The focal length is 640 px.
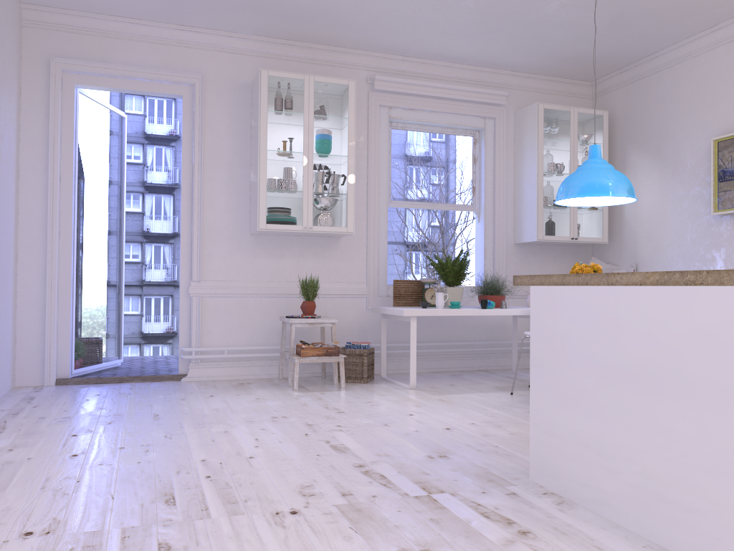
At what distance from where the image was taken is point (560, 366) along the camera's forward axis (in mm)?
2430

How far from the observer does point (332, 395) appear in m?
4.60

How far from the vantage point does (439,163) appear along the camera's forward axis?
6.24 m

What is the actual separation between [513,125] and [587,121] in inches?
27.5

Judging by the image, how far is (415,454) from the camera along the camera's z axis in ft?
9.83

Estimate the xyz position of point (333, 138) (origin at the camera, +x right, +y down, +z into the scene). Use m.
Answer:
(-0.28, -1.14, 5.32)

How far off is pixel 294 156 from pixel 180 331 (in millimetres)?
1746

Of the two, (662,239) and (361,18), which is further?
(662,239)

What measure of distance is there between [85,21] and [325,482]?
4316 millimetres

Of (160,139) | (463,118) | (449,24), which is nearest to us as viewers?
(449,24)

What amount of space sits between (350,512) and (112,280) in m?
4.41

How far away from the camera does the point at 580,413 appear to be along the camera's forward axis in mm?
2318

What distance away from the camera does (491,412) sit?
4.02 meters

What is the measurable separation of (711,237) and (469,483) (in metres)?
3.80

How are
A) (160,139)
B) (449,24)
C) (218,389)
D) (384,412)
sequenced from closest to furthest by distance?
(384,412) < (218,389) < (449,24) < (160,139)

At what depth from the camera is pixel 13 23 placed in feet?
15.2

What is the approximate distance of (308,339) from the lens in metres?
5.63

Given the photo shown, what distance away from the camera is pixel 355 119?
581 cm

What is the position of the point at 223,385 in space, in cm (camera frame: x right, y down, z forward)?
(-113, 87, 502)

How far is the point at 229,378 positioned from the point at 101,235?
1770 mm

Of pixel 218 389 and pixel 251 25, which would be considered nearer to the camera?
pixel 218 389

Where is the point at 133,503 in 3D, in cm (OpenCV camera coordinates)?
(-84, 82, 229)

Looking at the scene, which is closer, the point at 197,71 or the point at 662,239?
the point at 197,71
